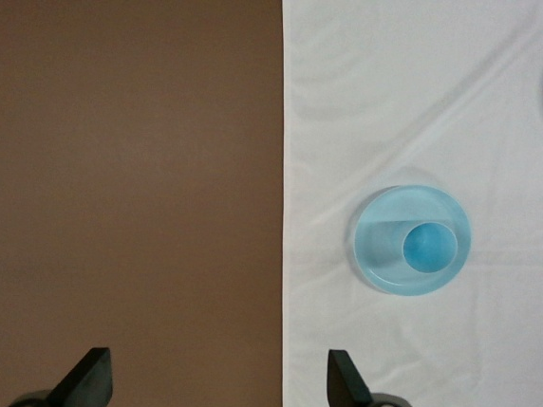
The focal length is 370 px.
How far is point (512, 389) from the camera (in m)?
0.632
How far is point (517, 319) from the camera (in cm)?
61.4
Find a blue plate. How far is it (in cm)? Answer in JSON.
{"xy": [389, 254], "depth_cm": 61.2}
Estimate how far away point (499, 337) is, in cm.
62.1
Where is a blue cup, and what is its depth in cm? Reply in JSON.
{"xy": [431, 248], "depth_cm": 58.9}
